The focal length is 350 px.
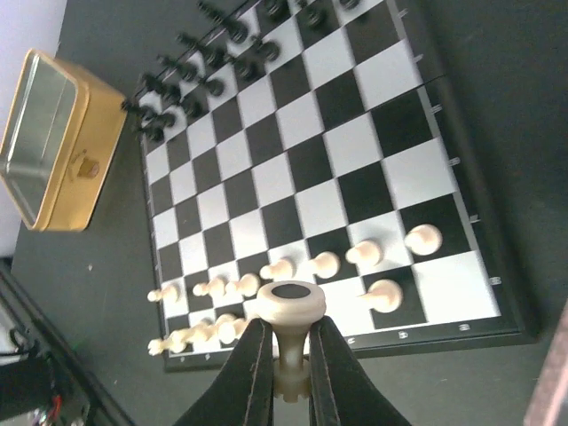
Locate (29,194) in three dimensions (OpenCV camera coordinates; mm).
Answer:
(-342, -26, 469)

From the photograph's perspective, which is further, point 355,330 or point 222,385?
point 355,330

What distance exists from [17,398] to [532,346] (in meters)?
0.499

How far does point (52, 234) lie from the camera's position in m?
0.497

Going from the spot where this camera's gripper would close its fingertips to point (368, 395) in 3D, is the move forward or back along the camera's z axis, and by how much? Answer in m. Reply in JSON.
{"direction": "back", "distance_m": 0.041}

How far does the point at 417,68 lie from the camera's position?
0.197 metres

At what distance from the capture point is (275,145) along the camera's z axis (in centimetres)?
25.1

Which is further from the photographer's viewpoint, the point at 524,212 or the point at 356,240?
the point at 356,240

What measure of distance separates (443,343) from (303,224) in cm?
10.6

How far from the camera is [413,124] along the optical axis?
0.196 m

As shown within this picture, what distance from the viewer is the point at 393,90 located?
20.4cm

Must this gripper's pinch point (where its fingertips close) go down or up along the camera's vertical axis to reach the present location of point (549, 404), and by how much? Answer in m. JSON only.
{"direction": "down", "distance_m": 0.055}

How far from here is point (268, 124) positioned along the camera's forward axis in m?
0.256

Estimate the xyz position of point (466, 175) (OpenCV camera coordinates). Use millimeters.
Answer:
(96, -20, 178)

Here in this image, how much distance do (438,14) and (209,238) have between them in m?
0.221

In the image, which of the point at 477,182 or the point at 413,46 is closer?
the point at 477,182

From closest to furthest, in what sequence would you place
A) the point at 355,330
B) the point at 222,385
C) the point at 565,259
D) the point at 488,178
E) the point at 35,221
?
1. the point at 222,385
2. the point at 565,259
3. the point at 488,178
4. the point at 355,330
5. the point at 35,221

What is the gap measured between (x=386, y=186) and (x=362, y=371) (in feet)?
0.503

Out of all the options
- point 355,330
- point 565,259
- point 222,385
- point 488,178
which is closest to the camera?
point 222,385

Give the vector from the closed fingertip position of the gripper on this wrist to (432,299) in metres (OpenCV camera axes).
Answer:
(0.078, 0.012, 0.087)

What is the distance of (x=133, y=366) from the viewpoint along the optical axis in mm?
355

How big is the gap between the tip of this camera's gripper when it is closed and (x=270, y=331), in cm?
1.7

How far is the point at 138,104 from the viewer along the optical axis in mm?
386

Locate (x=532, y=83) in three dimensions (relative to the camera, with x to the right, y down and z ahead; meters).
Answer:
(0.130, -0.067, 0.177)

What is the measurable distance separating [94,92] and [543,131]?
1.304 feet

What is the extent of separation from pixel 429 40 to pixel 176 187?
22.7 centimetres

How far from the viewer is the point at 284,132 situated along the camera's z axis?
24.7cm
